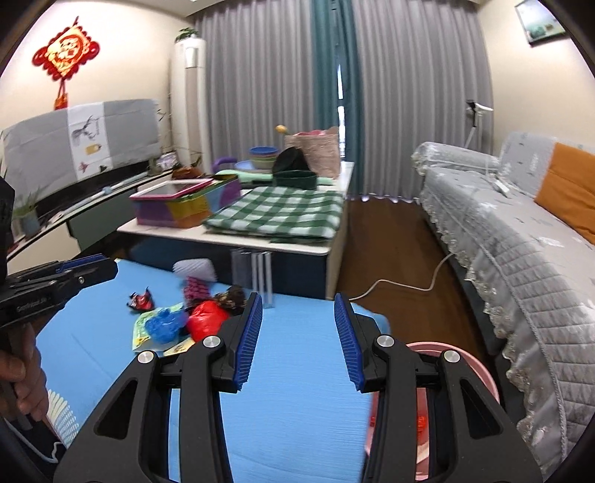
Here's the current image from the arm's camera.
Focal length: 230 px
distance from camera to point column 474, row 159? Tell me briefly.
Maybe 1.21 m.
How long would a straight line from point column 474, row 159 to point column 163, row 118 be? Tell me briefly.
I get 2.67 m.
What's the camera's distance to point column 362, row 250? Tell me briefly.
Estimated at 1.18 m.
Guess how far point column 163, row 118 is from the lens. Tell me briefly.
Around 1.65 m.
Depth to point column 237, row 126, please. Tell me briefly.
Looks like 2.10 m.
